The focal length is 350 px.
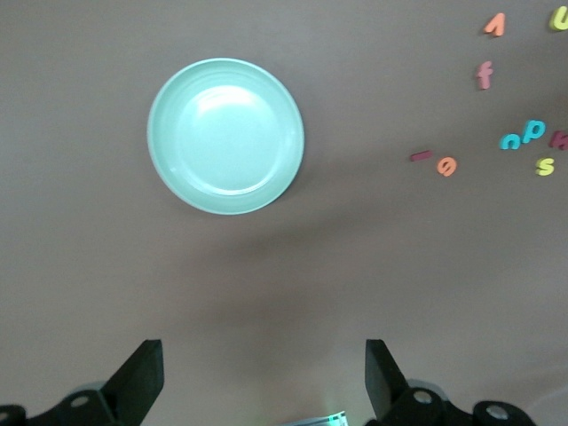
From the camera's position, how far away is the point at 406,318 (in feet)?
1.829

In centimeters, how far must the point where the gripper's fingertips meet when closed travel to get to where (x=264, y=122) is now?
34.4

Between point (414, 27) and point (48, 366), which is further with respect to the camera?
point (48, 366)

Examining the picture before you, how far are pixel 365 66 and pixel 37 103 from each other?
42.4 cm

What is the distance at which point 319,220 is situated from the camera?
502 mm

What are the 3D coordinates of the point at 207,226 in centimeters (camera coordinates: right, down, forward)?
(-11.5, 1.4, 49.8)

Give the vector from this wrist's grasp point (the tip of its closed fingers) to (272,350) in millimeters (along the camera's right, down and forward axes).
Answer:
(-13, 158, 403)

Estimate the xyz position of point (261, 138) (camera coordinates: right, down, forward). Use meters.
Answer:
(-0.034, -0.104, 0.459)

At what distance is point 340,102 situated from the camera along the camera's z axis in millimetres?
453

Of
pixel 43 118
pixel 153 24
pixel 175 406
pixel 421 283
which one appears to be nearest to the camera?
pixel 153 24

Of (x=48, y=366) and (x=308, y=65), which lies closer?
(x=308, y=65)

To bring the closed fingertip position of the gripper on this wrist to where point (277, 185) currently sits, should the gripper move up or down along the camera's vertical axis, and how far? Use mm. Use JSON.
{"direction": "up", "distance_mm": 104}

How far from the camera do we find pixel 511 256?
531mm

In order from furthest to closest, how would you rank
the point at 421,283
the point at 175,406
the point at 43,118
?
the point at 175,406 → the point at 421,283 → the point at 43,118

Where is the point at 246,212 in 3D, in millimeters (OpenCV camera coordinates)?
(-55, -6, 467)

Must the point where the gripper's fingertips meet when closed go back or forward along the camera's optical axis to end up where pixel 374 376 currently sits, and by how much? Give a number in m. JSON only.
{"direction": "back", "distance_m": 0.029}

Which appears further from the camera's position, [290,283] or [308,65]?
[290,283]

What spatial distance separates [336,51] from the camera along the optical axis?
0.434 metres

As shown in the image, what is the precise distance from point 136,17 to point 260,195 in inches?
10.45

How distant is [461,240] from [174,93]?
0.458 meters

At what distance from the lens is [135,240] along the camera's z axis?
0.500m

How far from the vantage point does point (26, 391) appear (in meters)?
0.575

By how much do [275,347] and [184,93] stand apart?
0.409 meters

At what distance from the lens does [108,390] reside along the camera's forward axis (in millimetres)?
115

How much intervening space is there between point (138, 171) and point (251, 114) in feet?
0.570

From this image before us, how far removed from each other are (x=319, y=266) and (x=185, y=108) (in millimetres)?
292

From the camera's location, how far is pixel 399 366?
58.6 cm
